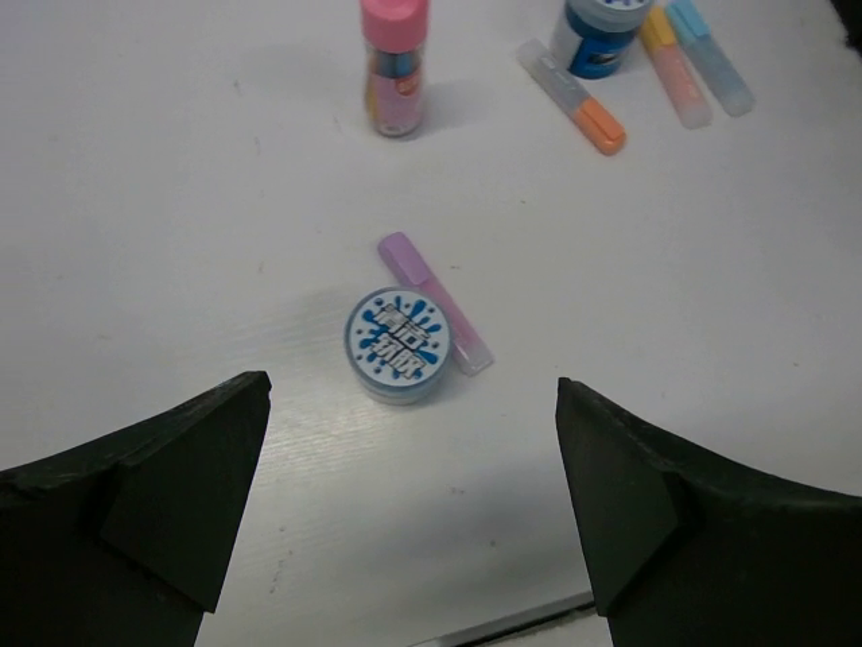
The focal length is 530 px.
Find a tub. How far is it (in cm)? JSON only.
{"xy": [398, 343], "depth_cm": 31.0}
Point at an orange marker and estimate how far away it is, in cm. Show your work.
Location: (578, 97)
Edge pixels: (522, 45), (620, 149)
Size in pixels = √((620 - 522)² + (149 - 45)²) = 143 px
Physical size ≈ 12.3 cm
Distance from the camera = focal length · physical size / size in pixels = 530 · 12.3 / 143 = 45.6 cm
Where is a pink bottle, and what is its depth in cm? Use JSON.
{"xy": [395, 68], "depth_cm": 34.9}
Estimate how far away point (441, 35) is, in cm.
44.9
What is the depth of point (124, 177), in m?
0.398
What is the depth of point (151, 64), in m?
0.424
